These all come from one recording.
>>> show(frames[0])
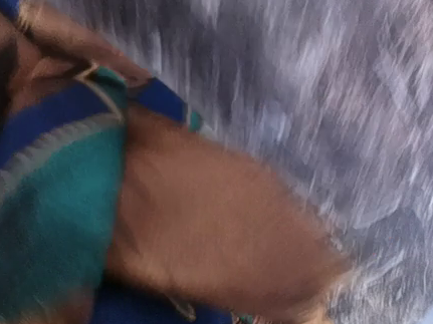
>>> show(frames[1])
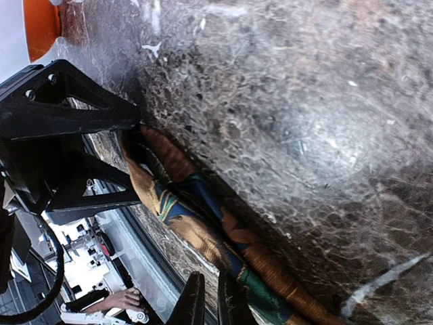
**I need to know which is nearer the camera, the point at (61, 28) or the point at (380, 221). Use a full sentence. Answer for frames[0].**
Of the point at (61, 28) and the point at (380, 221), the one in front from the camera's view is the point at (61, 28).

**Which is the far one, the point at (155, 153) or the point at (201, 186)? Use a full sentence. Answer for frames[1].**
Between the point at (155, 153) and the point at (201, 186), the one lying at greater depth is the point at (155, 153).

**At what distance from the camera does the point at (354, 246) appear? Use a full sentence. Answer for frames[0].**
Along the camera's viewing axis, the point at (354, 246) is 18.8 cm out.

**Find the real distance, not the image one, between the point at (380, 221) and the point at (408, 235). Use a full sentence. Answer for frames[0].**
The point at (380, 221) and the point at (408, 235) are 4.4 cm apart.

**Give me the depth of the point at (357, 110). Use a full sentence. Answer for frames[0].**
From the lens, the point at (357, 110) is about 15.6 cm away.

